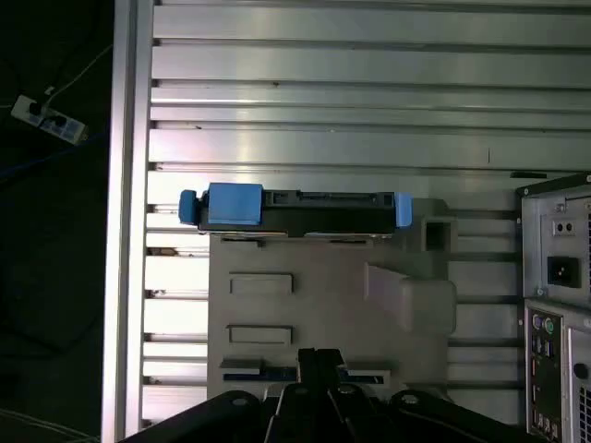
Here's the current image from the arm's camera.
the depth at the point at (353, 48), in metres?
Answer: 0.347 metres.
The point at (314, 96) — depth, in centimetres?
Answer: 34.5 centimetres.
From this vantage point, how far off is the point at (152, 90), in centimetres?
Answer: 34.4 centimetres.
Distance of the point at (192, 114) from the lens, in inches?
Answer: 13.5 inches.
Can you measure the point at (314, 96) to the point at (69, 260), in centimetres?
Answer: 111.7 centimetres.
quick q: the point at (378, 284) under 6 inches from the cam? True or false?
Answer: False.
